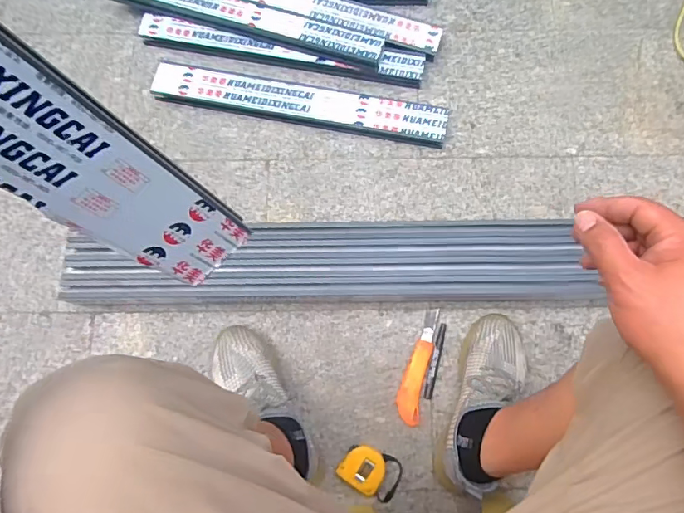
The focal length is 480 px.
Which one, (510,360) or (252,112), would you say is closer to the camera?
(510,360)

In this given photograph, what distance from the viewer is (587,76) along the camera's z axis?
0.975m

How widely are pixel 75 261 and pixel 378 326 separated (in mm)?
537

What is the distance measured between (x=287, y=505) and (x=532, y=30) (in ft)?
3.389

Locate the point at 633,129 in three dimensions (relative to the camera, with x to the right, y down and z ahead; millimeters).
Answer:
(582, -254, 930)

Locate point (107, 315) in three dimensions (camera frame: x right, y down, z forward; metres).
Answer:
(-0.416, 0.104, 0.887)

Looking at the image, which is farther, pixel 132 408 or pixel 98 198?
pixel 98 198

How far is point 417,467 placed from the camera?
2.591ft

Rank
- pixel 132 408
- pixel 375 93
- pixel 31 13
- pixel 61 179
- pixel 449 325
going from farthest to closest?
pixel 31 13 → pixel 375 93 → pixel 449 325 → pixel 61 179 → pixel 132 408

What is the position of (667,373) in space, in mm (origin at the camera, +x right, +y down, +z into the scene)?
(221, 80, 316)

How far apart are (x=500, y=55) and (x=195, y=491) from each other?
99.2 centimetres

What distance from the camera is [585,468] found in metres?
0.415

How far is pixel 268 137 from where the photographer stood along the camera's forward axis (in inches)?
38.68

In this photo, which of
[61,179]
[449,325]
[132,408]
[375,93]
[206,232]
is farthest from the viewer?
[375,93]

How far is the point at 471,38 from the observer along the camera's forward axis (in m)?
1.017

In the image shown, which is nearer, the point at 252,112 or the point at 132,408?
the point at 132,408

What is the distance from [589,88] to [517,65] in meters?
0.154

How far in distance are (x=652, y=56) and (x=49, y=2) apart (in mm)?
1300

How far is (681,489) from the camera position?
1.145 feet

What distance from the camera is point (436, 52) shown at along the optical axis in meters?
1.001

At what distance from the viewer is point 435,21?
1.020 meters

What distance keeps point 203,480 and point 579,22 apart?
1124mm

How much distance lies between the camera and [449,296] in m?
0.863
